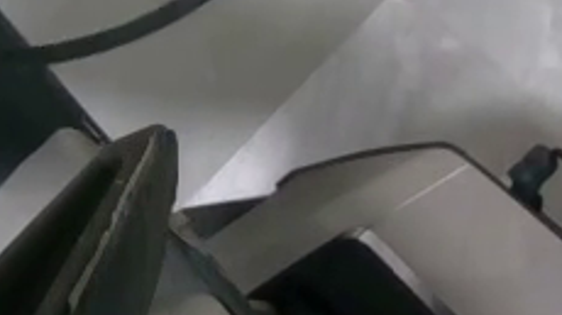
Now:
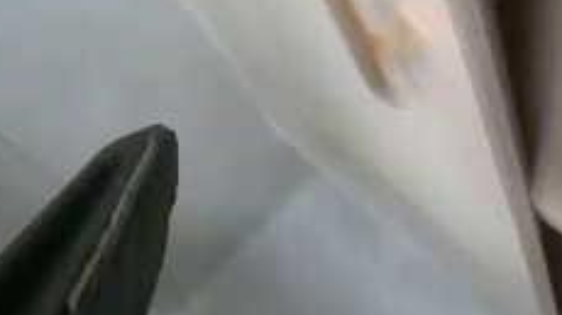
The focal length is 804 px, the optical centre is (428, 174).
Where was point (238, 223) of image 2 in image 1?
out of view
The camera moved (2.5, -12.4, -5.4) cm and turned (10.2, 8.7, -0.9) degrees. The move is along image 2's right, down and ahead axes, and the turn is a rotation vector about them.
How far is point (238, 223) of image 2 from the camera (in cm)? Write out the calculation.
Match in image 1: out of view, so can't triangulate
Estimated depth ≈ 99.3 cm
